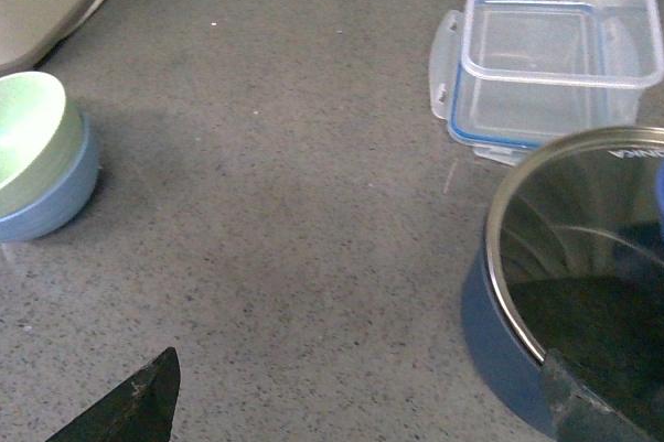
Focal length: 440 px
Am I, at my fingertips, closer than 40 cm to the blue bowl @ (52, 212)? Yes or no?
yes

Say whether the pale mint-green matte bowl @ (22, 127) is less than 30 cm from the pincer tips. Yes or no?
no

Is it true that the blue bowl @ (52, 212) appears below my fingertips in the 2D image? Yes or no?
no

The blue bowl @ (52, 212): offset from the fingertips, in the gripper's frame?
left: 20.0 cm, down: 5.7 cm, forward: 21.5 cm

